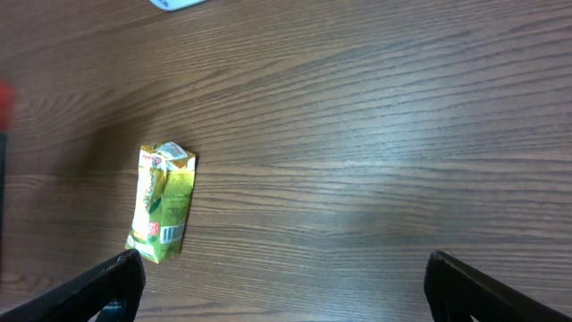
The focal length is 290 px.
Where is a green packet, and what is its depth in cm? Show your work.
Position in the image: (167, 164)
Edges: (152, 261), (171, 142)
Size in the image = √((171 - 152)² + (261 - 142)²) = 121 px
Actual size ≈ 13.9 cm
Depth = focal length · actual size / size in the image = 290 · 13.9 / 121 = 33.3 cm
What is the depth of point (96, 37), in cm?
43.3
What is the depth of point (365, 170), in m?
0.297
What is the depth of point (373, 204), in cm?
29.3
